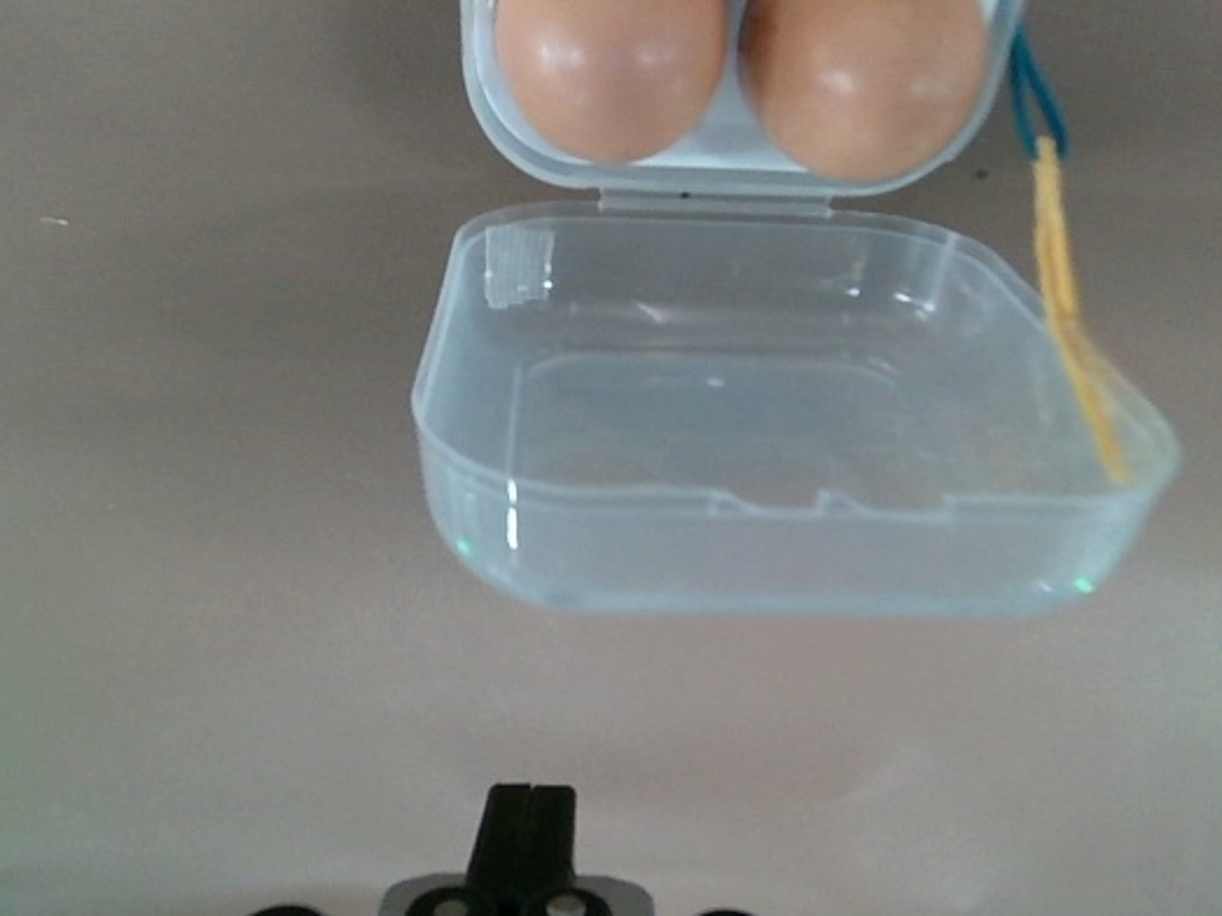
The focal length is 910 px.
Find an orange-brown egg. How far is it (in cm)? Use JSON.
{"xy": [613, 24], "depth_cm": 14.0}
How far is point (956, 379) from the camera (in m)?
0.221
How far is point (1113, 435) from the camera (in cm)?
20.9
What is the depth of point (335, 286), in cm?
23.6
